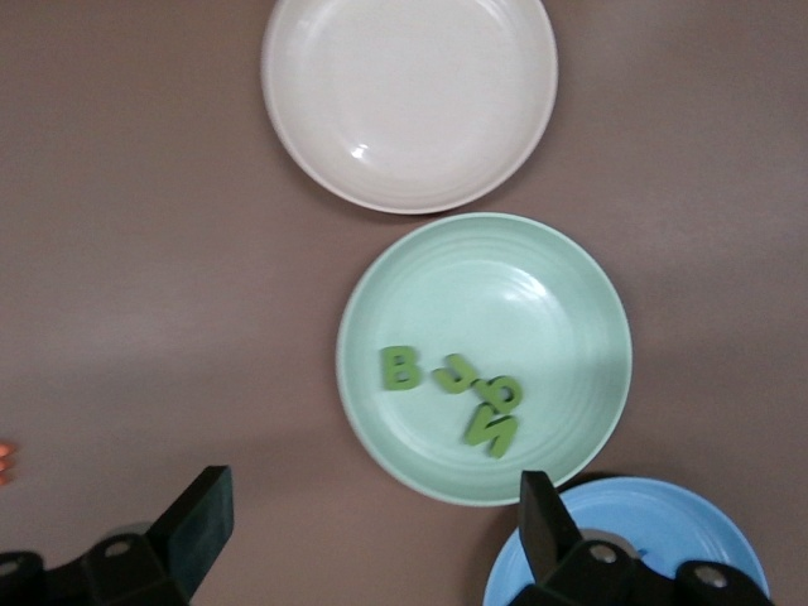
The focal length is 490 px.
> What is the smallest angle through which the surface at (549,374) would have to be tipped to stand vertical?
87 degrees.
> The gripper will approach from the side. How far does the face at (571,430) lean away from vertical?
58 degrees.
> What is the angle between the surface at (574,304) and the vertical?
63 degrees.
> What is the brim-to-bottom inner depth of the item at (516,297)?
2.3 centimetres.
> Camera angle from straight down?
1 degree.
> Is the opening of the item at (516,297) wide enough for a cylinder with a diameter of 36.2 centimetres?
No.
